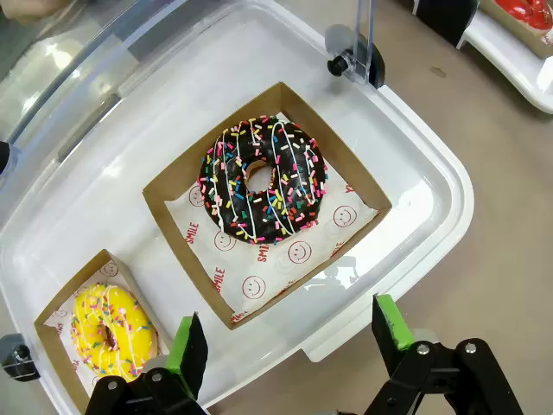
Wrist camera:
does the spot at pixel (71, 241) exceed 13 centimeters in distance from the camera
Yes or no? Yes.
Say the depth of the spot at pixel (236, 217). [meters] Approx. 0.214 meters.
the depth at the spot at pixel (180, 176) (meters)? Approx. 0.246 meters.
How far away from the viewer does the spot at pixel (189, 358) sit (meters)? Approx. 0.110 meters.
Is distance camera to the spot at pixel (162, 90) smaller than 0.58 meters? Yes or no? Yes.
